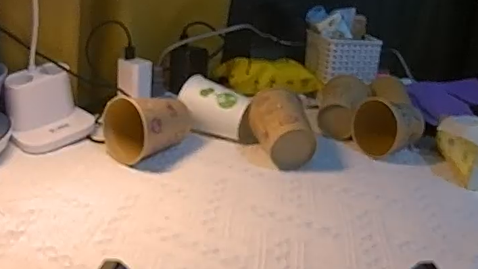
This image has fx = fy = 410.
Q: What does the brown cup at (x=277, y=115) measure across? Measure in mm.
A: 58 millimeters
Q: depth of the brown cup at (x=277, y=115)
Measure in mm.
A: 448 millimeters
Q: How far does the white desk lamp lie from the point of view of this shot? Measure in mm.
A: 443 millimeters
